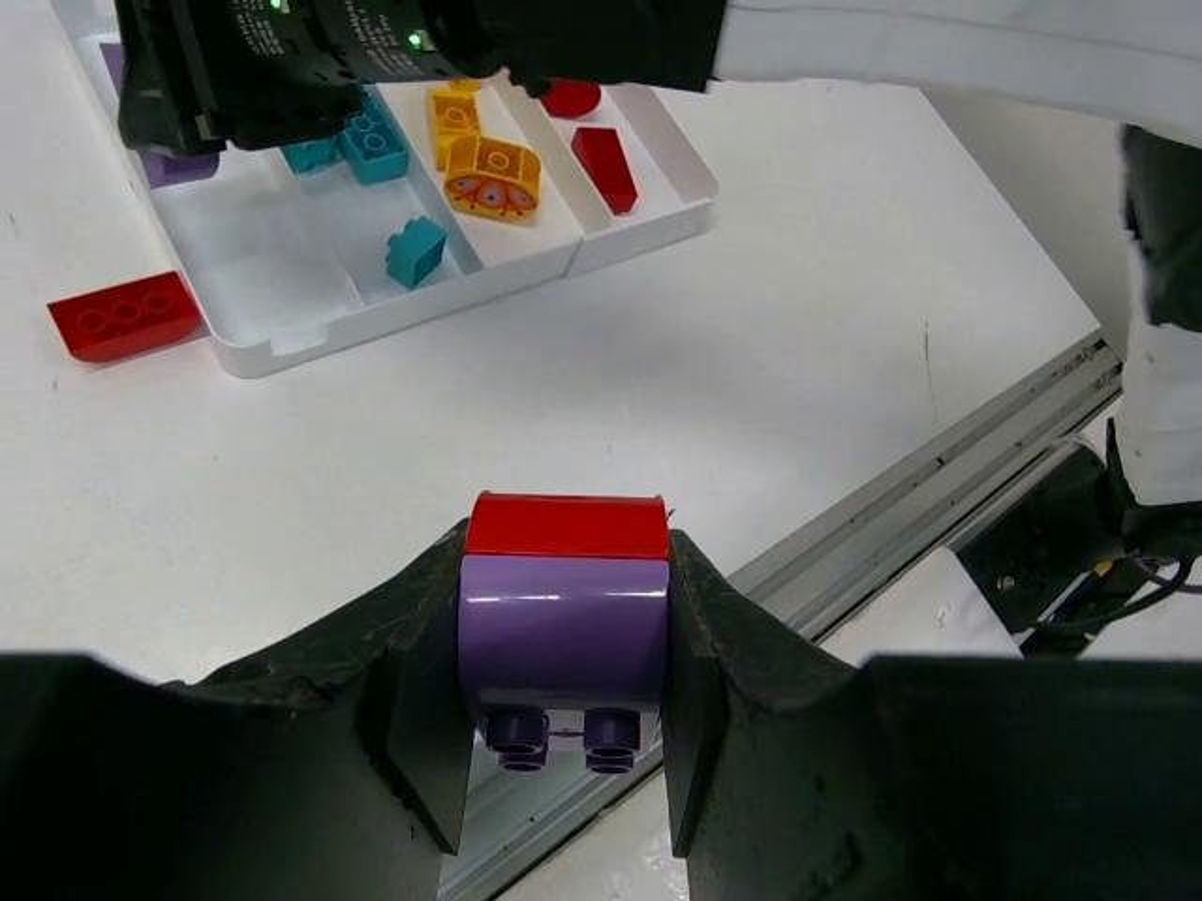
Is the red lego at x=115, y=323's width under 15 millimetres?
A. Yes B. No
B.
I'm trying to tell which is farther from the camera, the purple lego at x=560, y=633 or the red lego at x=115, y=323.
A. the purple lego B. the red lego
B.
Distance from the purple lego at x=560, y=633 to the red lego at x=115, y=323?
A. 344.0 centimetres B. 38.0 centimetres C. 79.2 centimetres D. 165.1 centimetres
B.
